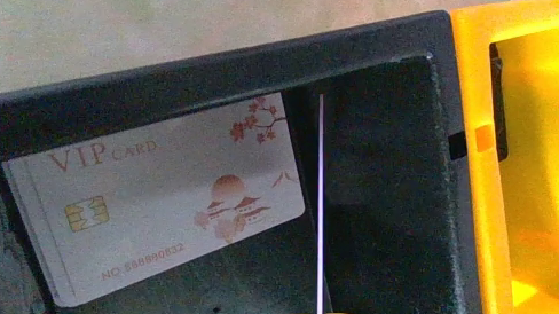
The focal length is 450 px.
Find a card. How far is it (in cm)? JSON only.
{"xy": [120, 207], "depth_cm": 14.4}
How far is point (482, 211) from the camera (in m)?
0.128
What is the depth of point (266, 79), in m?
0.089
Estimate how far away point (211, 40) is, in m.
0.161
